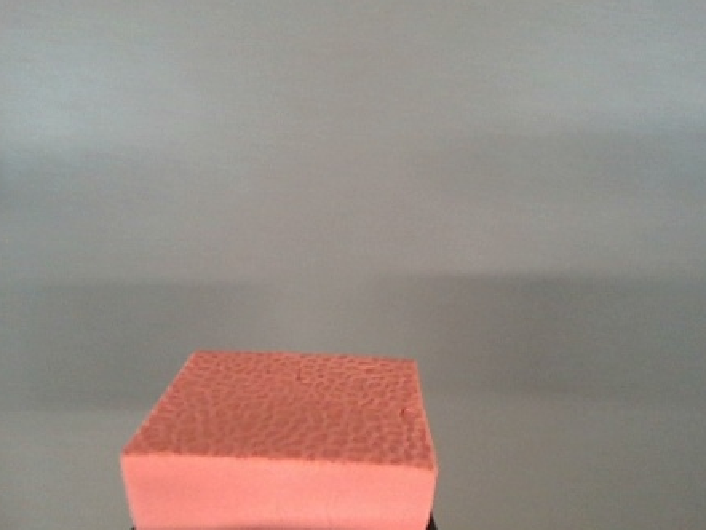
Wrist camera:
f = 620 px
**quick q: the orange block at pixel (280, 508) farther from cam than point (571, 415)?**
no

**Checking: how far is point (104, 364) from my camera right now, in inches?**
about 13.2 in

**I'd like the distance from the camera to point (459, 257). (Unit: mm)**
about 315 mm

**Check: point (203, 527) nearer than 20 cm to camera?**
yes

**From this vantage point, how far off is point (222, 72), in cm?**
about 30.0 cm

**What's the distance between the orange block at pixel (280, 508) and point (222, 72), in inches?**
about 9.3 in

